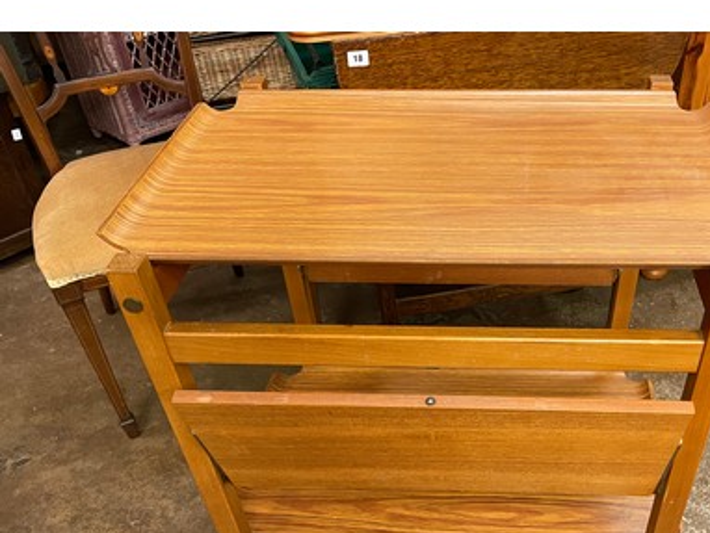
**I'd like to know the distance between the wooden side rail at (435, 346) and pixel (497, 517).
[A] 0.297 metres [B] 0.450 metres [C] 0.195 metres [D] 0.682 metres**
A

**Tell me which of the wooden side rail at (435, 346) and pixel (497, 517) sits nearer to the lens.
[A] pixel (497, 517) [B] the wooden side rail at (435, 346)**
B

**How far away from the viewer does pixel (612, 422) sit?
[A] 1.422 metres [B] 0.854 metres**
B

**What's the distance to pixel (632, 236) from the camera position?
[A] 0.300 metres [B] 1.591 metres [C] 0.912 metres [D] 0.523 metres**
C

